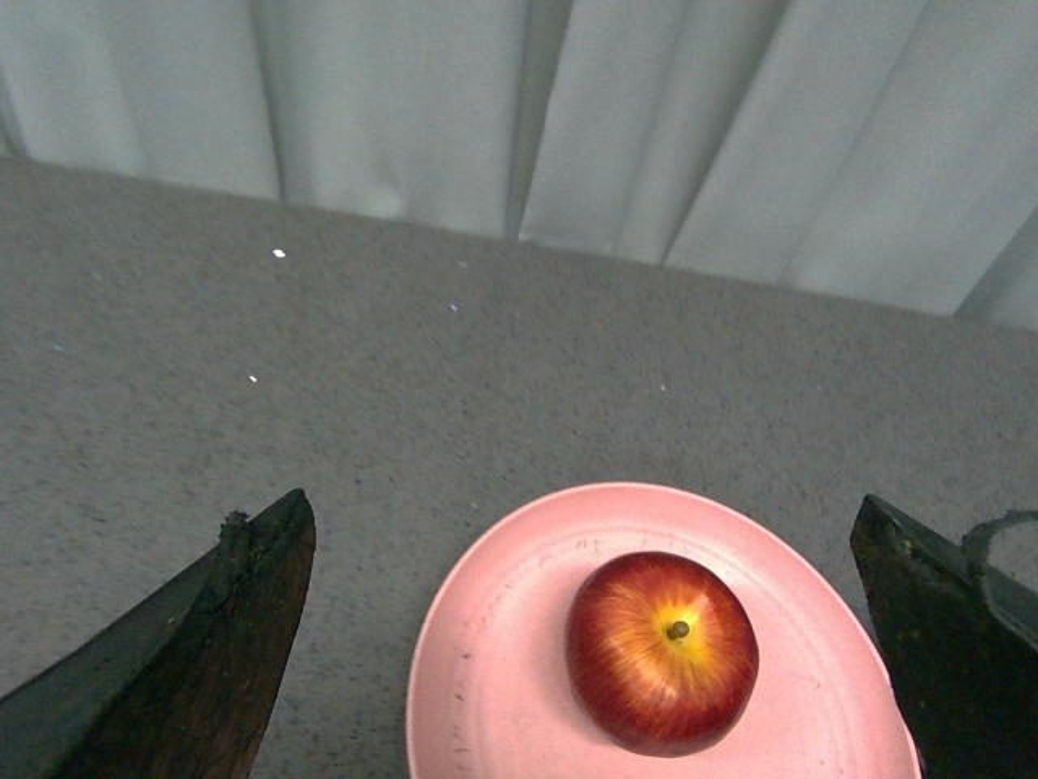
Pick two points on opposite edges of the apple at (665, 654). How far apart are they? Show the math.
Physical span ≈ 7.8 cm
Opposite edges: (565, 654), (758, 654)
Span in pixels = 758 - 565 = 193 px
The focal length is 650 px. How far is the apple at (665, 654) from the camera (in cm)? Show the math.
Depth = focal length · physical span / span in pixels = 650 · 7.8 / 193 = 26.3 cm
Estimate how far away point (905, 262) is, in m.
0.53
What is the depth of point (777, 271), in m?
0.55
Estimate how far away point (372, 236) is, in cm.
52.1
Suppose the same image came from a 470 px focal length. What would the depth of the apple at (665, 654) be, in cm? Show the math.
Depth = focal length · physical span / span in pixels = 470 · 7.8 / 193 = 19.0 cm
